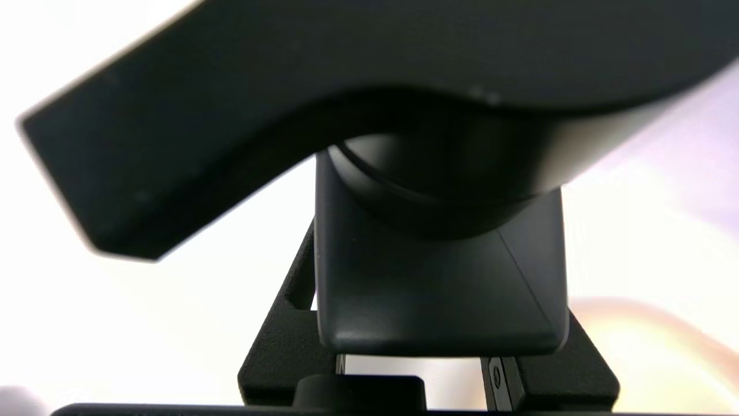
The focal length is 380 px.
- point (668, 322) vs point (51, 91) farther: Point (51, 91)
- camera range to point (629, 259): 0.267 meters
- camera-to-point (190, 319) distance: 0.264 meters
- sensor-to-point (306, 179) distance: 0.302 meters
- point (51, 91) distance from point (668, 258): 0.508 meters
